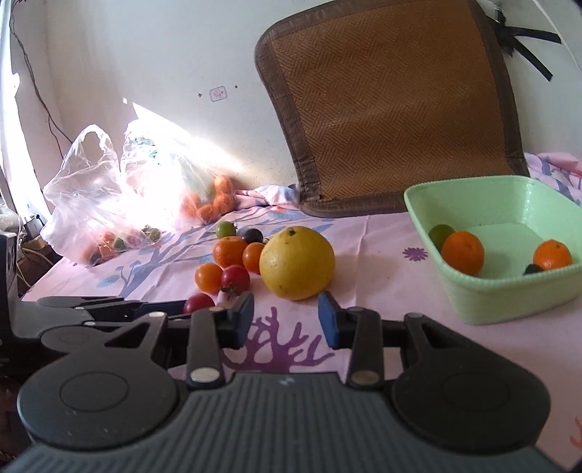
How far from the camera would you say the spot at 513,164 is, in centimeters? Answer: 30.0 centimeters
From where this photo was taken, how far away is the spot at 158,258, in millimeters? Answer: 370 millimeters
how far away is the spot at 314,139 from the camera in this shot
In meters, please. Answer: 0.415 meters
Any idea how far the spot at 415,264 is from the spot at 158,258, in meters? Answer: 0.337 meters
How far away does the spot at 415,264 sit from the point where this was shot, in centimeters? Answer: 22.6 centimeters
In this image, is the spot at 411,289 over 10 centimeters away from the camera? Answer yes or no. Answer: yes
